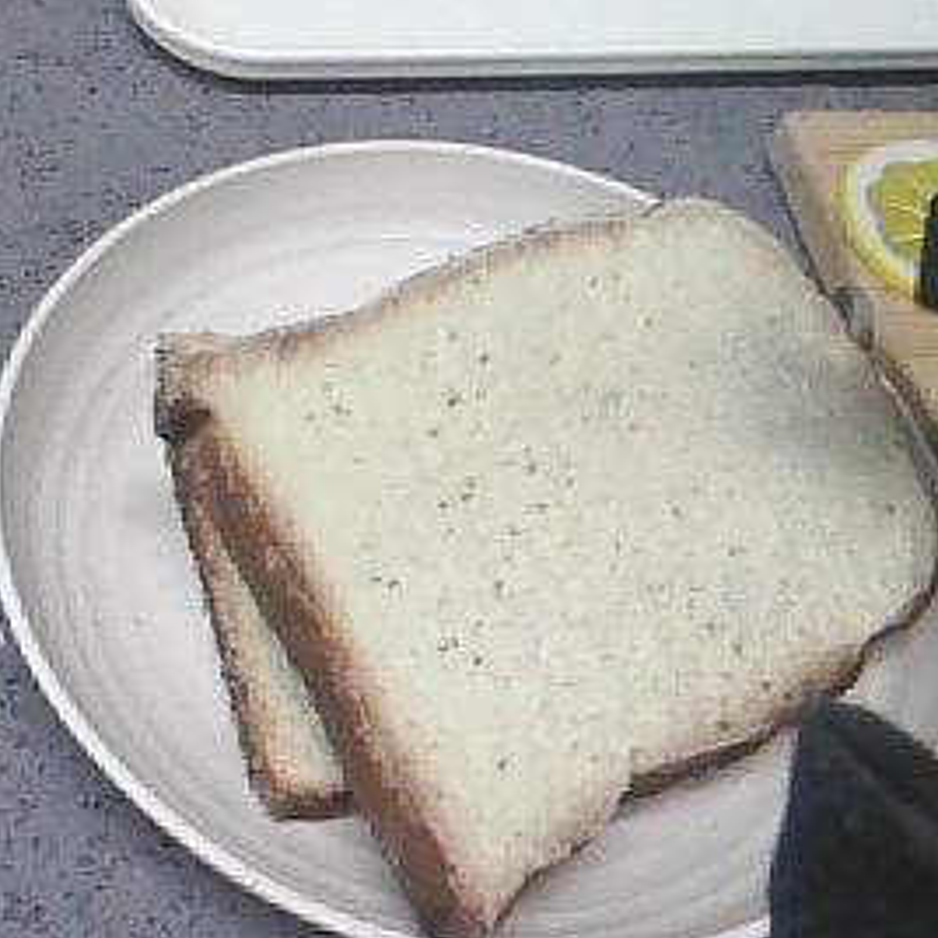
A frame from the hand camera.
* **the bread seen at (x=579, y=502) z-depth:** 32 cm
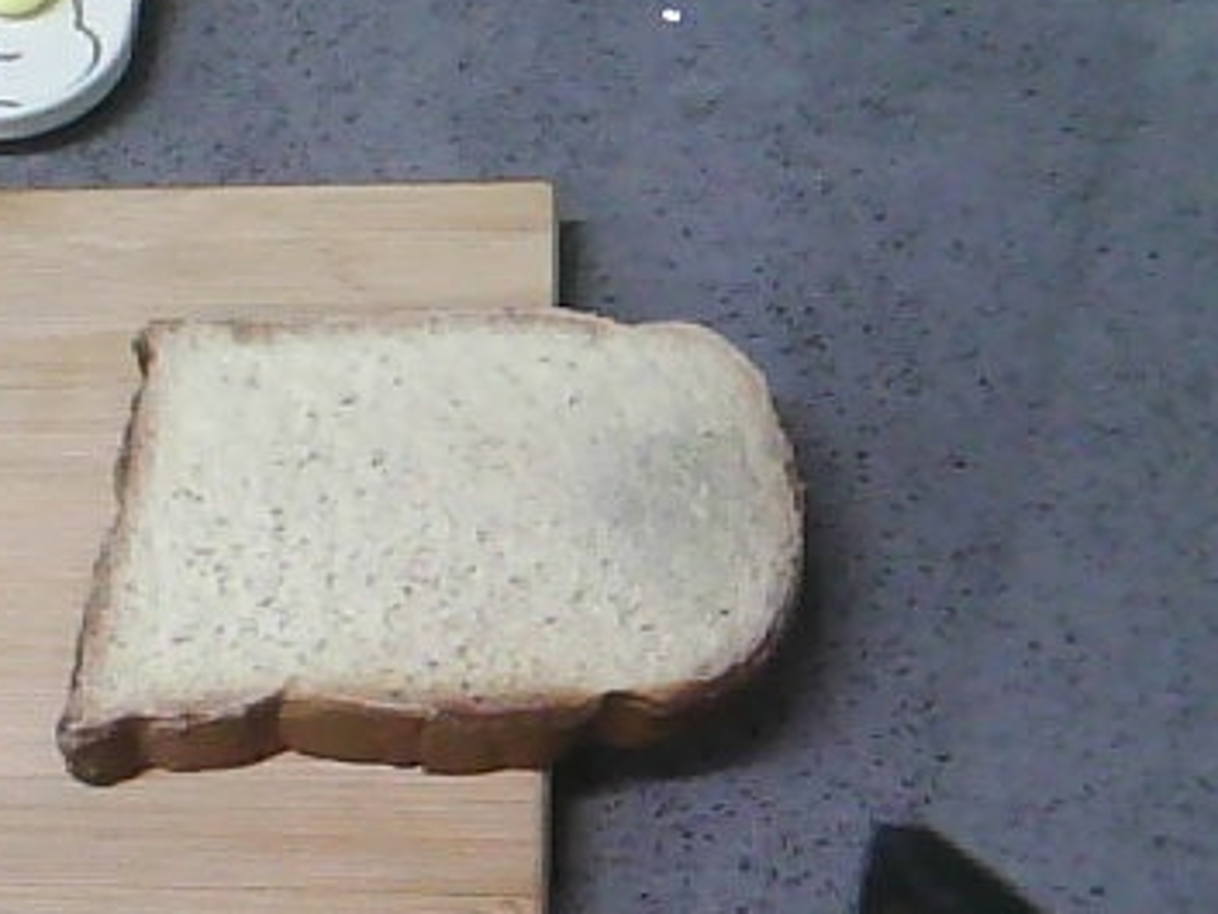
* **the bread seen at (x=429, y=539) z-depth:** 33 cm
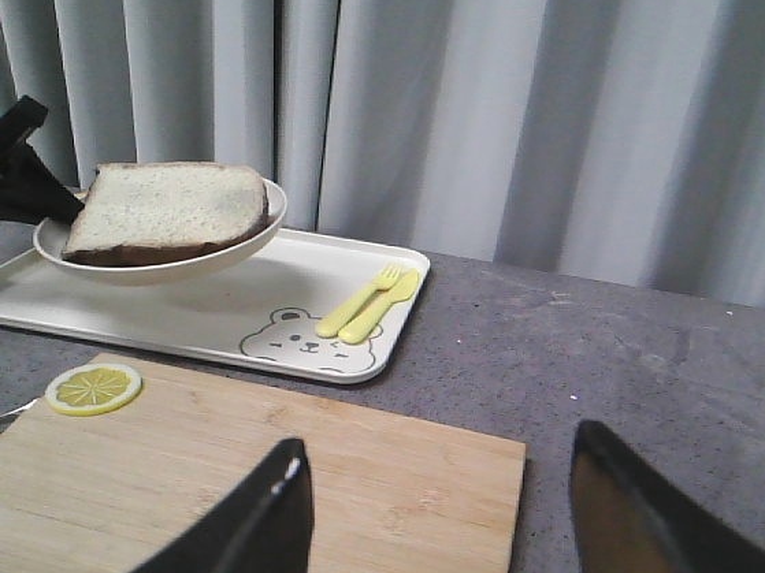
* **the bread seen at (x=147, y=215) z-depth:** 53 cm
